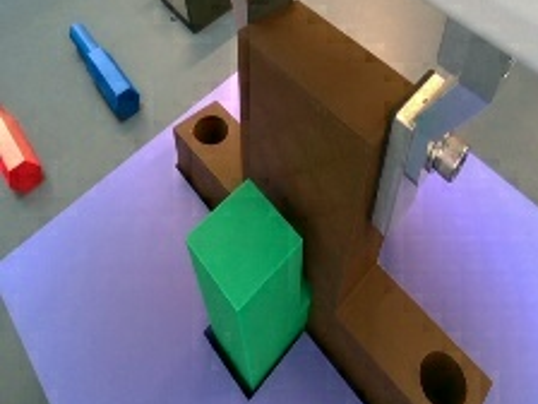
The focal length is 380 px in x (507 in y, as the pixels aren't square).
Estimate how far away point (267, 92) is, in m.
0.14
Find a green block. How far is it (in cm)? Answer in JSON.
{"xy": [246, 260], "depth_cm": 12.9}
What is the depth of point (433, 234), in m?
0.20
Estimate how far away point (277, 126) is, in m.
0.14
